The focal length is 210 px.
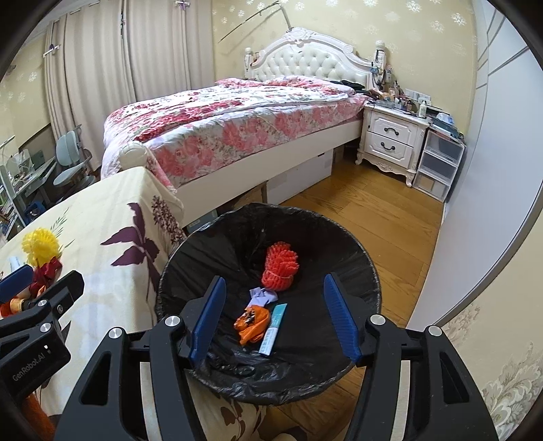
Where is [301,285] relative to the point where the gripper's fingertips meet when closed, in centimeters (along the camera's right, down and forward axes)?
(4.1, 5.2, 18.4)

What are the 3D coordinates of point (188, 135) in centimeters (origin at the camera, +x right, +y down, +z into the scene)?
(-28.6, -31.1, 60.5)

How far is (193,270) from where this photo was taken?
0.272m

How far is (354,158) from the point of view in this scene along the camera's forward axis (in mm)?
1755

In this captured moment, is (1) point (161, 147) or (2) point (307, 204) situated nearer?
(1) point (161, 147)

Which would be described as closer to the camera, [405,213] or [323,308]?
[323,308]

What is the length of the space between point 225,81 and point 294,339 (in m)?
2.594

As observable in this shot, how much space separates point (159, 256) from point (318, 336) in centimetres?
25.3

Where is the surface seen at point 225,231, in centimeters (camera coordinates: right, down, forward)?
(-7.5, 0.5, 31.6)

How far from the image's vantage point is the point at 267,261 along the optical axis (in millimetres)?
337

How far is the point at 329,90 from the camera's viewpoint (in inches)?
46.28

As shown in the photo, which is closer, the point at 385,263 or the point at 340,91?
the point at 385,263

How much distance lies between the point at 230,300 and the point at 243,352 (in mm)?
85

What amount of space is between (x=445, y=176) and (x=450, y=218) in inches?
22.51

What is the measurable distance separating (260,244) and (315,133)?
3.205ft

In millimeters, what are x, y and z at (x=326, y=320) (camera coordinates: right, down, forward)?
(66, 116, 240)

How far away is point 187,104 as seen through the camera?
900 mm

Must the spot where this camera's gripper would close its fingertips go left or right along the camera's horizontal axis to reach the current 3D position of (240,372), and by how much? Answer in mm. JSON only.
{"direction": "left", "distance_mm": 36}

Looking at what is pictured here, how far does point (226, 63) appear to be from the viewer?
2.502 metres

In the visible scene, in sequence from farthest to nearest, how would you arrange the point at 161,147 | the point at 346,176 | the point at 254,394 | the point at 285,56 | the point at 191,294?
the point at 285,56 → the point at 346,176 → the point at 161,147 → the point at 191,294 → the point at 254,394

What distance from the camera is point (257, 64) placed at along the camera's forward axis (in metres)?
2.141

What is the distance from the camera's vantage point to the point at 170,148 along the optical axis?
1.894ft

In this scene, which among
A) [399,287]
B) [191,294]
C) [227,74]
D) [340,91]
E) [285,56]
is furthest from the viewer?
[227,74]

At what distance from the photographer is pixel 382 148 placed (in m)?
1.404

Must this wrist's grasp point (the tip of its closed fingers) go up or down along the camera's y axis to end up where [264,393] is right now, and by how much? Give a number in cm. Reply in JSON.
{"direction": "down", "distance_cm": 10.2}

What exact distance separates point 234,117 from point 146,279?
0.697 metres

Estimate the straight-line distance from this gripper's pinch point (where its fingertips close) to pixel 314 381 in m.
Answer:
0.111
